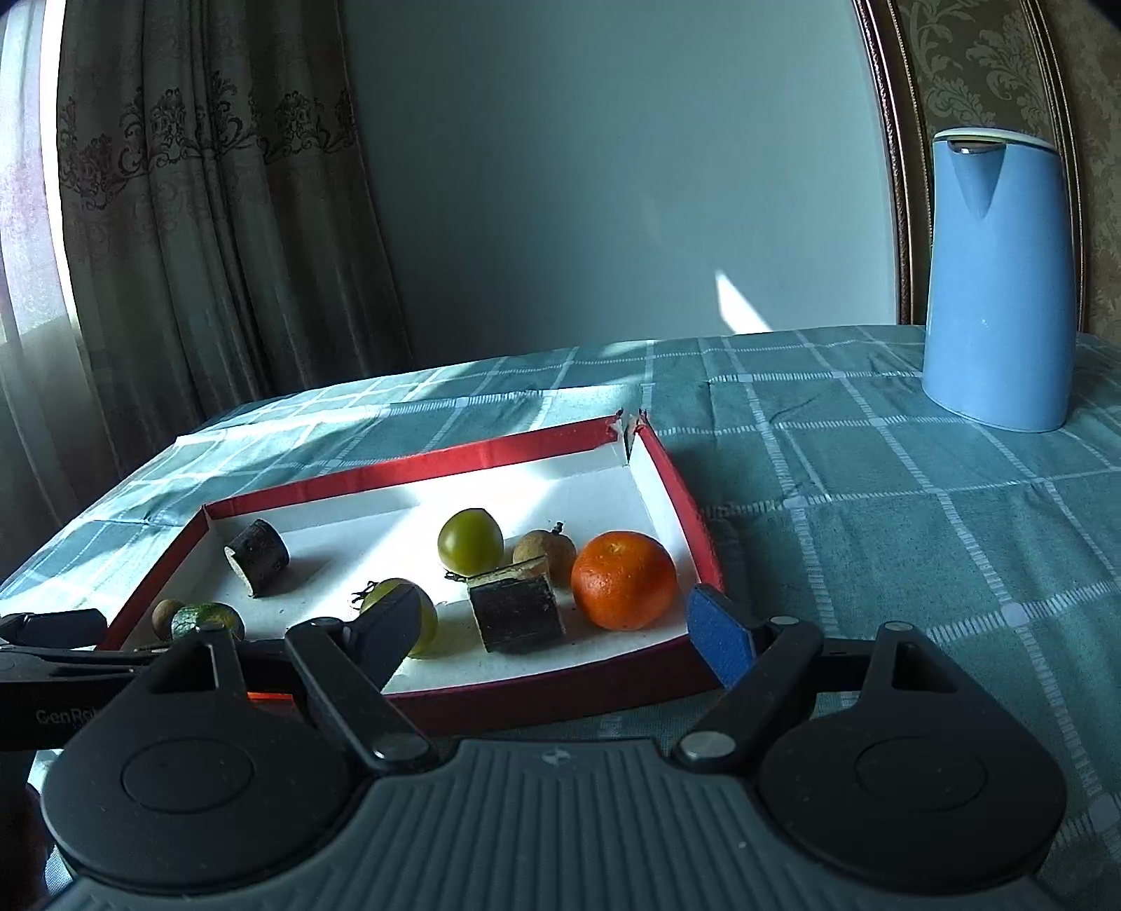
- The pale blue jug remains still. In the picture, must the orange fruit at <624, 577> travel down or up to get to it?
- up
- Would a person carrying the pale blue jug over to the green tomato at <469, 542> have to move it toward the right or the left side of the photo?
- left
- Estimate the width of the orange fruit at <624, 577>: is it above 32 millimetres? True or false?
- true
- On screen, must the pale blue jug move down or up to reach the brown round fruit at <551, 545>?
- down
